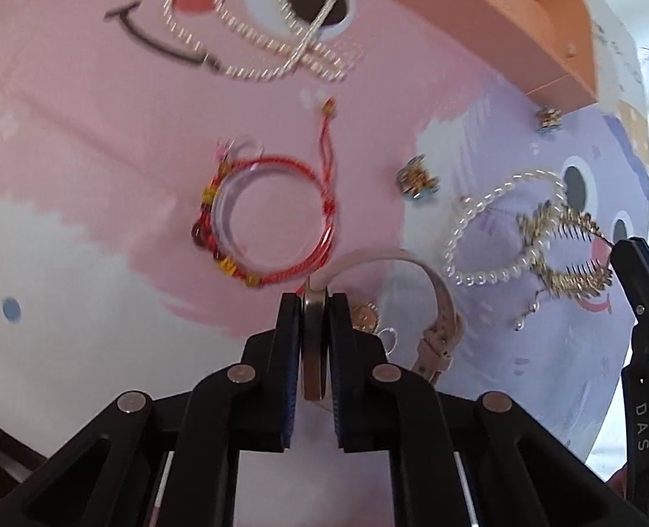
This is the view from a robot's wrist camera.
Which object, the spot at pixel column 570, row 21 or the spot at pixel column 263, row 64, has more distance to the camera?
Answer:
Between the spot at pixel column 570, row 21 and the spot at pixel column 263, row 64, the more distant from the lens is the spot at pixel column 570, row 21.
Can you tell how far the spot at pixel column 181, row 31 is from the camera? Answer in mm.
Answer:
The spot at pixel column 181, row 31 is at a depth of 149 millimeters.
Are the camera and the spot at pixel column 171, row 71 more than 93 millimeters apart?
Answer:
yes
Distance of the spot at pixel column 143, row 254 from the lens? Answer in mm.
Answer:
Looking through the camera, the spot at pixel column 143, row 254 is about 152 millimeters away.
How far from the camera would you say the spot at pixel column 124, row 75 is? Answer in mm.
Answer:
The depth at the spot at pixel column 124, row 75 is 142 millimeters.
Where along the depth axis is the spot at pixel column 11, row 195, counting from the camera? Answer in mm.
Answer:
From where the picture was taken, the spot at pixel column 11, row 195 is about 128 millimeters away.
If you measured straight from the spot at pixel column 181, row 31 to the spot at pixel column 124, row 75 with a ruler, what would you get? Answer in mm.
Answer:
The spot at pixel column 181, row 31 and the spot at pixel column 124, row 75 are 39 millimeters apart.
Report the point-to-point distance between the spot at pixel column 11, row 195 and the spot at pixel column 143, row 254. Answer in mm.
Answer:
A string stretched from the spot at pixel column 11, row 195 to the spot at pixel column 143, row 254 would measure 81 millimeters.
